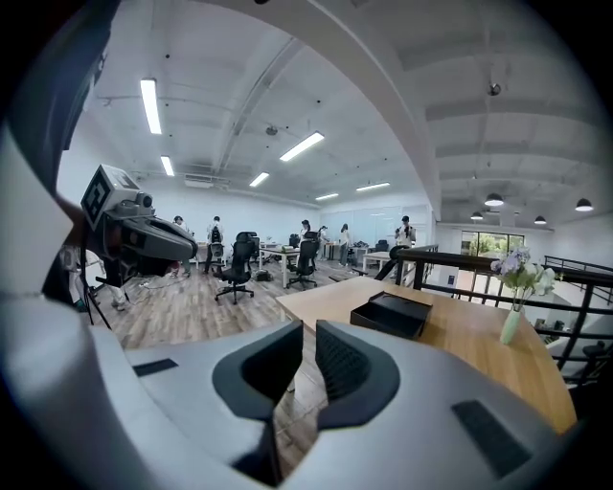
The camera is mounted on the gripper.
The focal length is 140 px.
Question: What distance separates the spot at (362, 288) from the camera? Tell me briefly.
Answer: Roughly 0.92 m.

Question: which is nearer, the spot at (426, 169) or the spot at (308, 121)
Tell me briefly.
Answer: the spot at (426, 169)

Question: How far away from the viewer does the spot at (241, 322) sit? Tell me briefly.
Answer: About 1.69 m.

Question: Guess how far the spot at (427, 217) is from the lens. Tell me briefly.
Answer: Roughly 4.25 m from the viewpoint.

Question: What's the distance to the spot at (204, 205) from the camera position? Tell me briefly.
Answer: Roughly 4.52 m from the viewpoint.

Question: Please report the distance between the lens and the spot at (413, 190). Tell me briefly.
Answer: 4.44 m, roughly.

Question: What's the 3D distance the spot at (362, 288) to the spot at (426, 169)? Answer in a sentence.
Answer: I get 2.28 m.

